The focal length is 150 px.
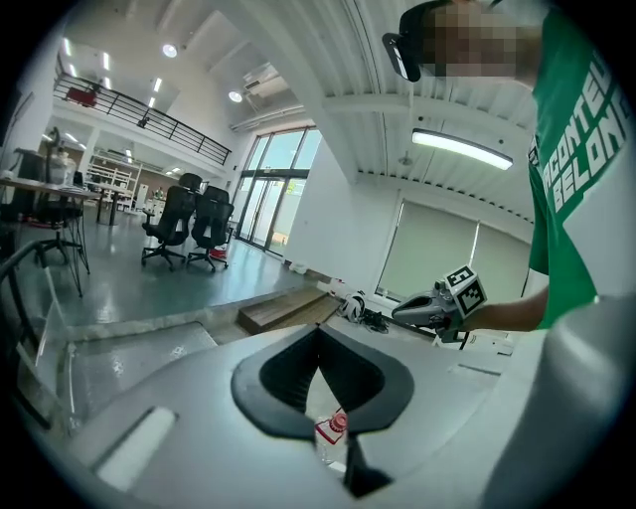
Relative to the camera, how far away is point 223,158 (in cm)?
532.3

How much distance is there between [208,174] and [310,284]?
6494 millimetres

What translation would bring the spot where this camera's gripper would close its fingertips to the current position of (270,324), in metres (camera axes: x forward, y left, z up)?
(1.337, 0.503, -0.725)

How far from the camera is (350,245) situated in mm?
3146

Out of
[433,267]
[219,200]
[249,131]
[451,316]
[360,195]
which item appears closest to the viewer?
[451,316]

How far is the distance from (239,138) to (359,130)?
6.298m

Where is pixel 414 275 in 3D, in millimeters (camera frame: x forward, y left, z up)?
(2685, -1951, -503)

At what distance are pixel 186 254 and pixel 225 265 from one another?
0.677 m

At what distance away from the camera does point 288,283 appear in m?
2.472

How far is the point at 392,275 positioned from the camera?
287.7 cm

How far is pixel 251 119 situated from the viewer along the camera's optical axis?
4.359 metres

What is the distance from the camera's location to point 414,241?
2.715 metres

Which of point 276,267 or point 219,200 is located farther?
point 276,267

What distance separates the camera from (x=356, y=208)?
3.124m

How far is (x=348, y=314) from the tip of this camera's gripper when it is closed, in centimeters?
252.3

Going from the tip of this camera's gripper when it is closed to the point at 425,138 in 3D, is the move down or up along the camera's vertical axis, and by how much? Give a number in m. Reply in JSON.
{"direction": "up", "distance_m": 1.212}

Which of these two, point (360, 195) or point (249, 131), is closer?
point (360, 195)

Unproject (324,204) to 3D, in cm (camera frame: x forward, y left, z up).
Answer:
(345.6, -15.7, 110.8)

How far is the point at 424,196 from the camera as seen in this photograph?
254.4 cm

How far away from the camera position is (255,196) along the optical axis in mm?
4891

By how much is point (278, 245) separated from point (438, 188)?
422.2 centimetres

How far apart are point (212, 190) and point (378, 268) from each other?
9.984ft

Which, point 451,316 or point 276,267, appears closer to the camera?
point 451,316

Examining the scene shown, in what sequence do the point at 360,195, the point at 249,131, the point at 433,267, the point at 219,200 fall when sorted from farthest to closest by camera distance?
the point at 249,131
the point at 360,195
the point at 433,267
the point at 219,200

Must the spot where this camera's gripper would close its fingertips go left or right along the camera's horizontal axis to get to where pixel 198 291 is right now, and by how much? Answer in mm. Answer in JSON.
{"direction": "left", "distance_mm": 1240}

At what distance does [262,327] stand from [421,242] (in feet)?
10.137

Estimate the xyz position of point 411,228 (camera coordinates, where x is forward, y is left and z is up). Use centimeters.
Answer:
(274.6, -191.8, 46.5)
